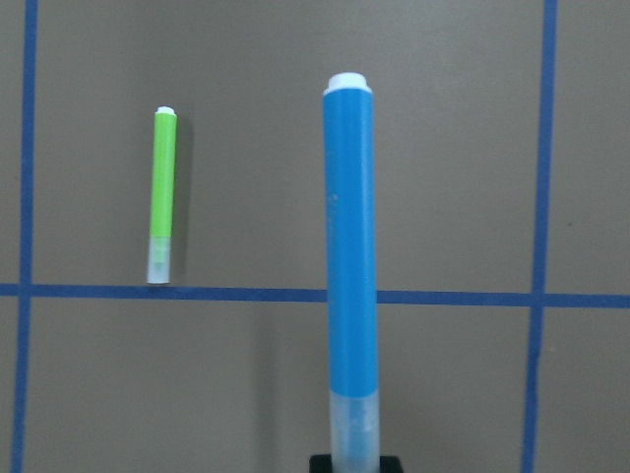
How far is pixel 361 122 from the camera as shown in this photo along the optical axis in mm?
126

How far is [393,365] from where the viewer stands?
35.4 centimetres

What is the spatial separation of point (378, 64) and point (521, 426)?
0.305 meters

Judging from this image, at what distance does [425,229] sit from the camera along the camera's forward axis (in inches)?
14.04

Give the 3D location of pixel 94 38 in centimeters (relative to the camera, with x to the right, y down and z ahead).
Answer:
(-17.5, -15.6, 36.0)

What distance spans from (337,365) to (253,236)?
233 millimetres

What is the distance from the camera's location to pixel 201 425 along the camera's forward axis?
0.354 meters

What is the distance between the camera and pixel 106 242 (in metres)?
0.356

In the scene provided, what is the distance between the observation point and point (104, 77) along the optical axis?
359 mm

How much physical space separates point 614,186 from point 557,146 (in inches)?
2.17

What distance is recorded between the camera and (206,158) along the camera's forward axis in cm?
35.7

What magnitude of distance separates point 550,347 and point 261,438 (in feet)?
0.777

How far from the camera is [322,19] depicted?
0.360 m

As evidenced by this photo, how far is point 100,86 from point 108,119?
0.028 metres

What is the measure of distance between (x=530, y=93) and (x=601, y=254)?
0.457 ft

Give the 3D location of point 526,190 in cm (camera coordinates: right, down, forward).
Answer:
(16.6, -3.5, 35.7)

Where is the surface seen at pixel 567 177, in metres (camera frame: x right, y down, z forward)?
(0.199, -0.045, 0.357)

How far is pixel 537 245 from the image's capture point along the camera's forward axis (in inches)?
14.02
